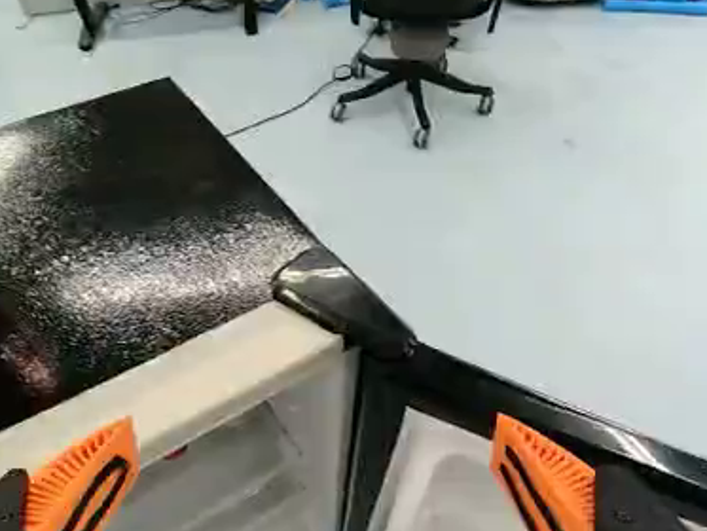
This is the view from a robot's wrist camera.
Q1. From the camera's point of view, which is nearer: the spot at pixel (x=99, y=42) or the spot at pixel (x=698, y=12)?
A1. Pretty sure it's the spot at pixel (x=99, y=42).

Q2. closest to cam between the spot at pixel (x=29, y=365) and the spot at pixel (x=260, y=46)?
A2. The spot at pixel (x=29, y=365), it seems.

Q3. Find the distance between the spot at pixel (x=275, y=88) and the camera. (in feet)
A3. About 7.2 feet from the camera.

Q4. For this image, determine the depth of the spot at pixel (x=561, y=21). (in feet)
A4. Depth: 9.0 feet.

